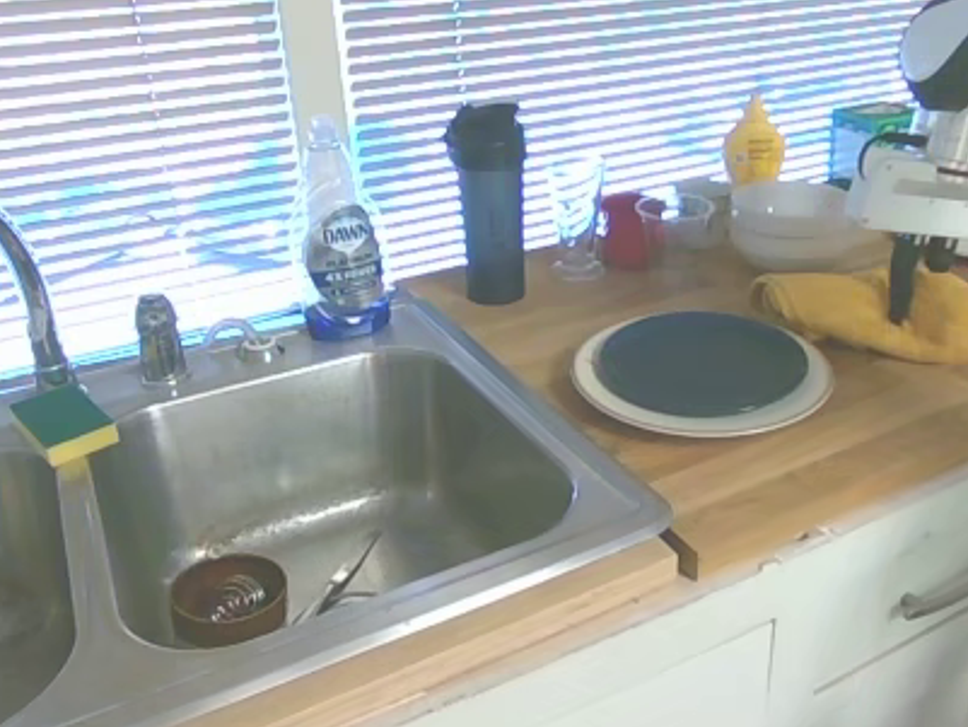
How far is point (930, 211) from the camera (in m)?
0.96
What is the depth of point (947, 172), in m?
0.95
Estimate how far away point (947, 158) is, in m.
0.93
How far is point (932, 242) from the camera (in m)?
1.01
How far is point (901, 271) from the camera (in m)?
1.00
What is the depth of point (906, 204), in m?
0.95
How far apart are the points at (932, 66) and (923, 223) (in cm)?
20.2
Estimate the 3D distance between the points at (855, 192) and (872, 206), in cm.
2.4
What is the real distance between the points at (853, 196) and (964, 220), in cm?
12.4
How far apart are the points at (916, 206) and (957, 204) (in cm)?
4.8
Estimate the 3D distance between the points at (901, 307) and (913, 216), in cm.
10.2
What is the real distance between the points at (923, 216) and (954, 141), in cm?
8.0
